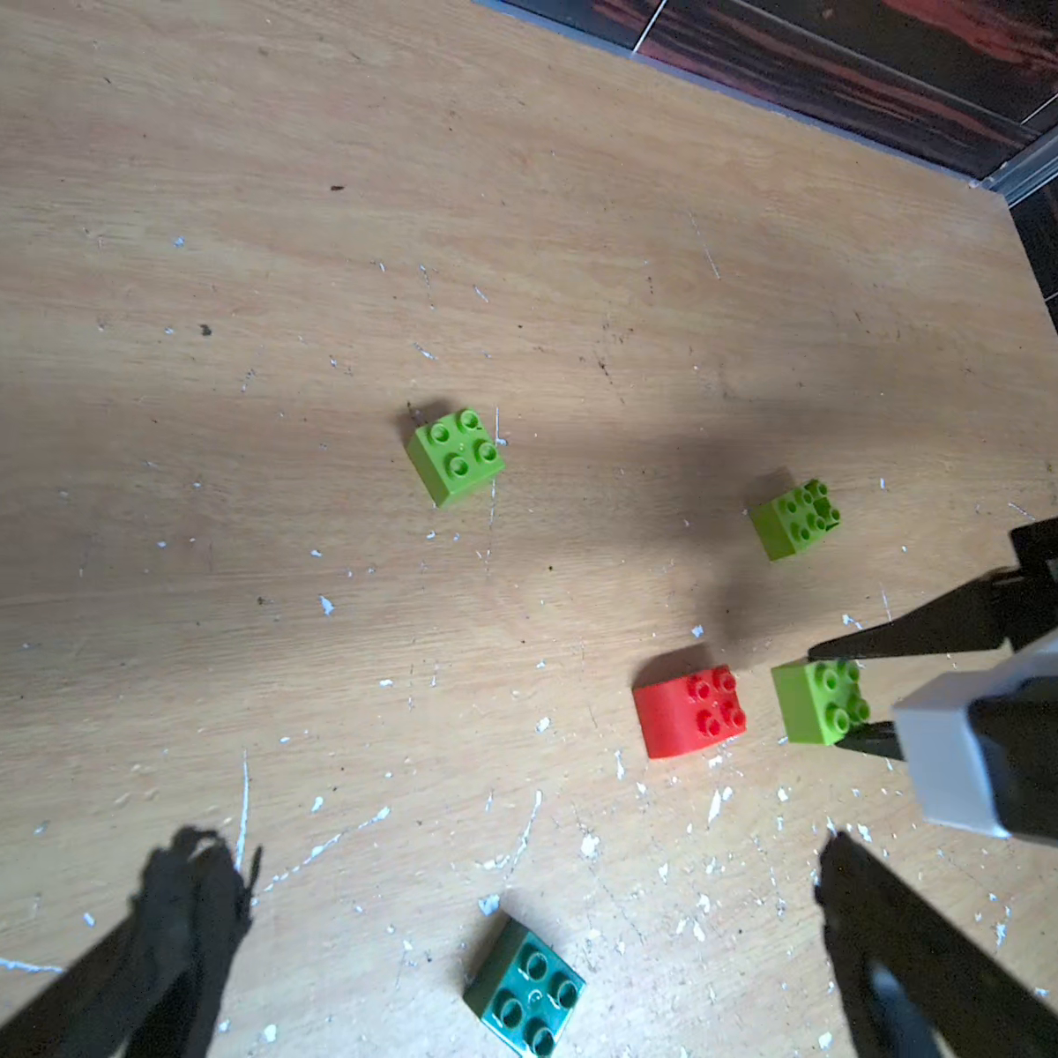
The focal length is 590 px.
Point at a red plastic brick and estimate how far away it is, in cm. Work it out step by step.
Location: (689, 711)
Opposite edges: (641, 726), (737, 700)
Span in the image = √((737 − 641)² + (726 − 700)²) = 99 px
Actual span ≈ 5.0 cm
Depth = focal length × actual span / span in the image = 590 × 5.0 / 99 = 29.8 cm
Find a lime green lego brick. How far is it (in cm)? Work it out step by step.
Location: (455, 453)
Opposite edges: (419, 473), (490, 437)
Span in the image = √((490 − 419)² + (473 − 437)²) = 80 px
Actual span ≈ 3.6 cm
Depth = focal length × actual span / span in the image = 590 × 3.6 / 80 = 26.6 cm
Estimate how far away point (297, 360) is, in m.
0.27
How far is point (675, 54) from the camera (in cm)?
46.3
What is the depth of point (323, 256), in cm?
28.9
